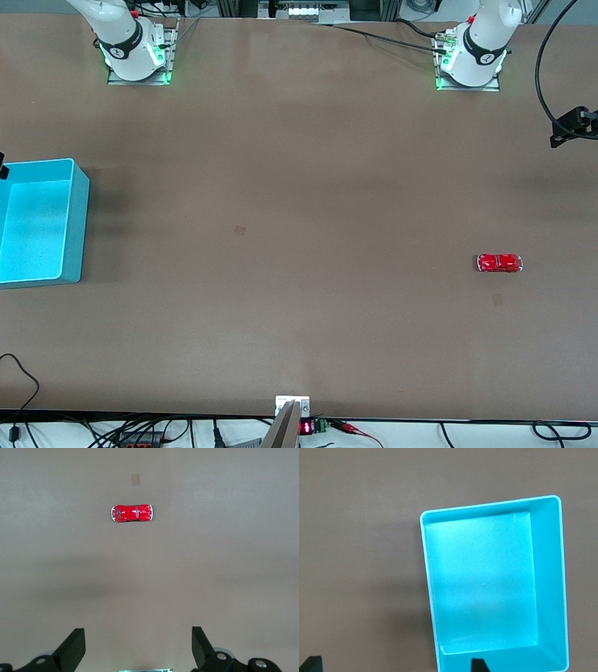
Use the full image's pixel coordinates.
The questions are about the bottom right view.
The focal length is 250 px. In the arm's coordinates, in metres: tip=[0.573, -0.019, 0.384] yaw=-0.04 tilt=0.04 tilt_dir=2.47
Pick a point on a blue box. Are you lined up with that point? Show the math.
Blue box: pixel (554, 585)
Going straight down, the gripper lands at: (414, 583)
Gap right in the image ≈ 0.265 m
Gap up in the image ≈ 0.005 m
Image right, in the arm's axes = (cos(yaw), sin(yaw)) = (cos(-0.04), sin(-0.04)) = (0.999, -0.040)
Image up, in the arm's axes = (-sin(yaw), cos(yaw)) = (0.040, 0.999)
Move = gap right × image right + gap up × image up = 0.265 × (0.999, -0.040) + 0.005 × (0.040, 0.999) = (0.265, -0.006) m
Goal = tip + move = (0.573, -0.019) + (0.265, -0.006) = (0.838, -0.025) m
Distance to move = √(0.265² + (-0.006)²) = 0.265 m
Lined up (within 0.02 m)? 0.265 ≥ 0.02, so no
